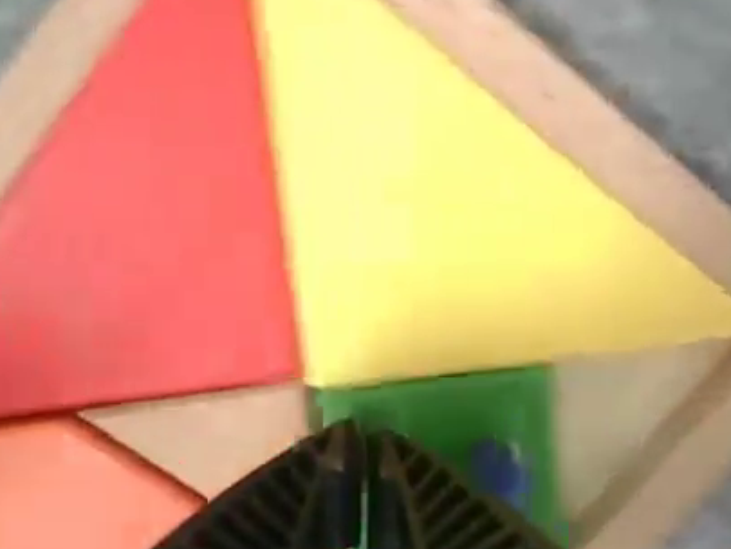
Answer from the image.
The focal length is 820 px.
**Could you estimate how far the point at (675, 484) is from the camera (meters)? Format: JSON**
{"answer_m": 0.127}

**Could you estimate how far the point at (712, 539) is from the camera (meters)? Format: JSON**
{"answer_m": 0.137}

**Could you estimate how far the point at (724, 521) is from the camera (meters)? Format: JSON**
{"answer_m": 0.136}

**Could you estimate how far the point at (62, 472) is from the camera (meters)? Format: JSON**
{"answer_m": 0.125}

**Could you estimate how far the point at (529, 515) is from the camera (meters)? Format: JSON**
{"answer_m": 0.126}

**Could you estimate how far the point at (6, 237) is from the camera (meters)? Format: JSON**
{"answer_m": 0.121}

